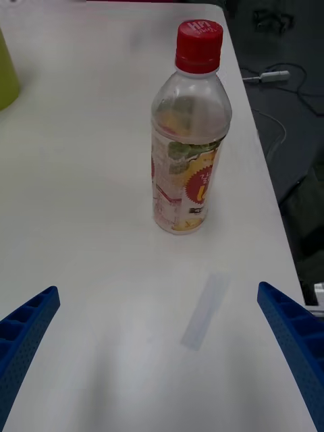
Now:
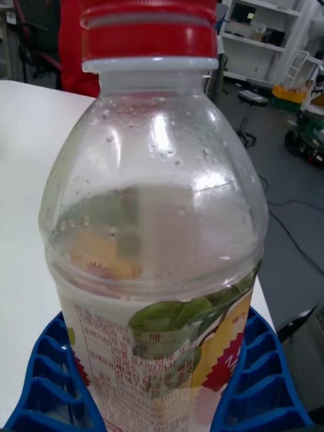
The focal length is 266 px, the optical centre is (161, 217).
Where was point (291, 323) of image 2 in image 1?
[298, 182]
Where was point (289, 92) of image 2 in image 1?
out of view
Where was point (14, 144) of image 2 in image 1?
[47, 60]
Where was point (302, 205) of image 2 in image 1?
out of view
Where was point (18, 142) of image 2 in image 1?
[50, 58]
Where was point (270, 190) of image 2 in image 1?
[308, 80]
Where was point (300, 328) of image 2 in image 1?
[303, 181]
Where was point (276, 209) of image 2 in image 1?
[314, 101]
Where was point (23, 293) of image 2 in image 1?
[86, 160]
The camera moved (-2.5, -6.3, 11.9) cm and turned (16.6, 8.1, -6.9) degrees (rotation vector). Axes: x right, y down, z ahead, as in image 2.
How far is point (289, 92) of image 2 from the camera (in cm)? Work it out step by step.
In image 1: out of view, so can't triangulate
Depth ≈ 421.5 cm
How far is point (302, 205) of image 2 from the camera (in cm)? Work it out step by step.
In image 1: out of view, so can't triangulate
Depth ≈ 218.7 cm
